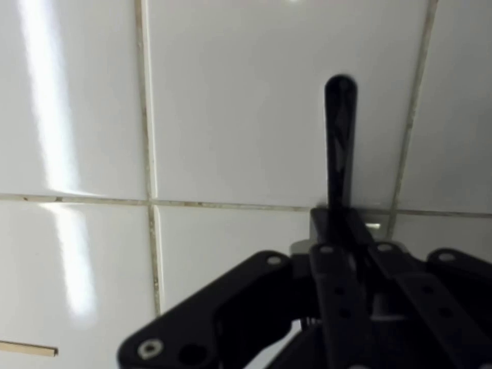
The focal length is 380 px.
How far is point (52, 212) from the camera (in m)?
0.171
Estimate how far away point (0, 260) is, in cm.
17.9
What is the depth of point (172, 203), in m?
0.169
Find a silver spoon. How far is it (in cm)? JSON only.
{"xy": [340, 133], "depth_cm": 15.4}
